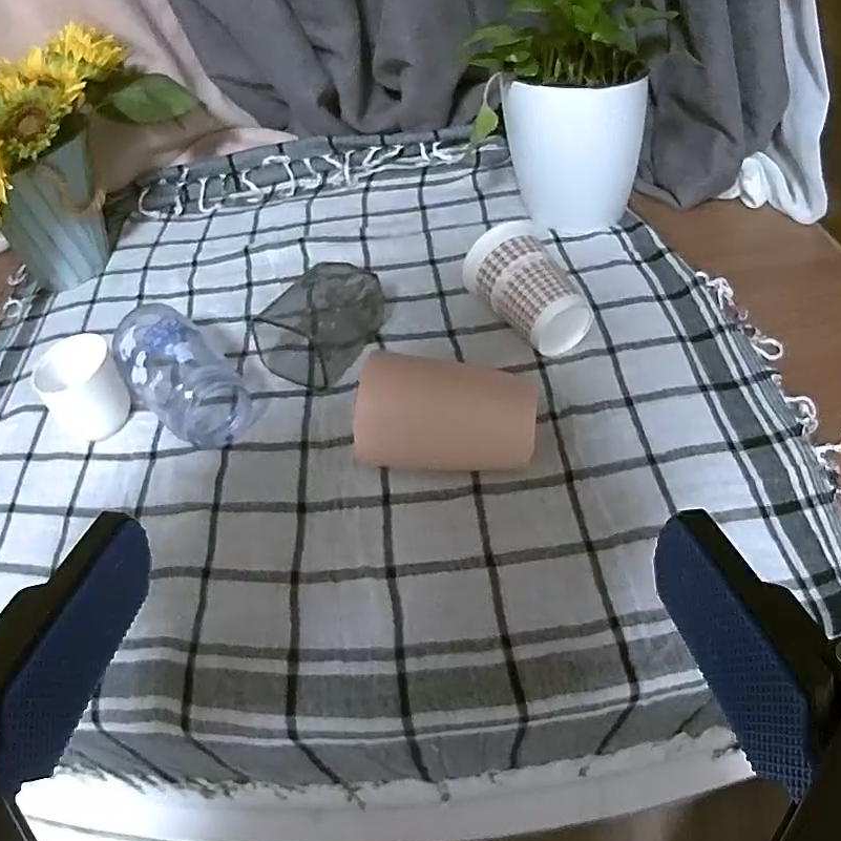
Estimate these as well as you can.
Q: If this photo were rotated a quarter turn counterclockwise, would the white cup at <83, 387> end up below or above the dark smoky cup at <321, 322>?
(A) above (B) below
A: B
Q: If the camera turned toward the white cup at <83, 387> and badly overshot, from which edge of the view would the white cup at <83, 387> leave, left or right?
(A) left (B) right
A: B
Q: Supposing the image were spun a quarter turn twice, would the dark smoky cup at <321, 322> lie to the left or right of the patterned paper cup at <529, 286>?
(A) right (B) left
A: A
